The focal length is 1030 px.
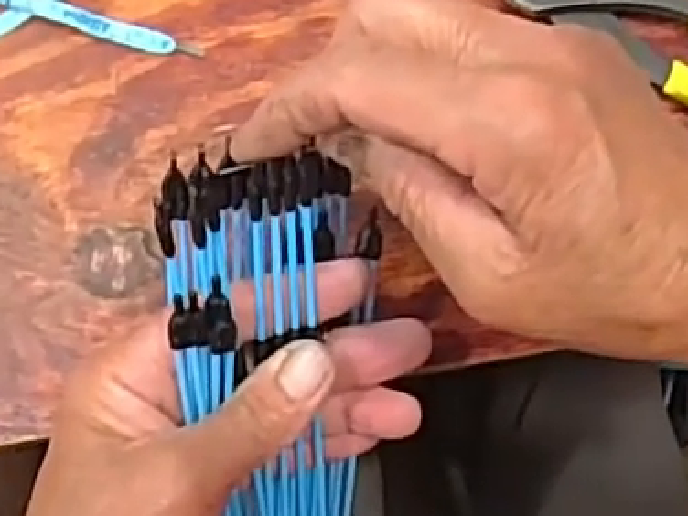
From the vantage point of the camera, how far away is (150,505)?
0.966 ft

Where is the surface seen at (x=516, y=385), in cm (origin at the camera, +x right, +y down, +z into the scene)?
(10.5, 7.5, 64.2)

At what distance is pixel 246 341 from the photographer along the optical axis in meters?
0.33

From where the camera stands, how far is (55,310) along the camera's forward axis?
38.0 centimetres

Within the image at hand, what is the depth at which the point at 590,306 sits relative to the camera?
254mm

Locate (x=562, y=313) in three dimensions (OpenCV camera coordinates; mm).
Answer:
(54, 13, 256)

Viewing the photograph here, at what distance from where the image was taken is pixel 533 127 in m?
0.24

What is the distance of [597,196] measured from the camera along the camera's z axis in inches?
9.58

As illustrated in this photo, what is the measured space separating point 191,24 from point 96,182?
7.4 cm

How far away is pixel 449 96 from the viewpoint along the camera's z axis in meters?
0.24

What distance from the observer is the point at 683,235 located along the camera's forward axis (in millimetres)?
249

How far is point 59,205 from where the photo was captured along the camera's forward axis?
38.7cm

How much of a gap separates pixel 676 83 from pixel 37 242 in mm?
247

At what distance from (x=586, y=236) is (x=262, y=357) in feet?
0.40

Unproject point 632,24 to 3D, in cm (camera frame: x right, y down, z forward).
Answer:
(11.3, -9.2, 39.9)
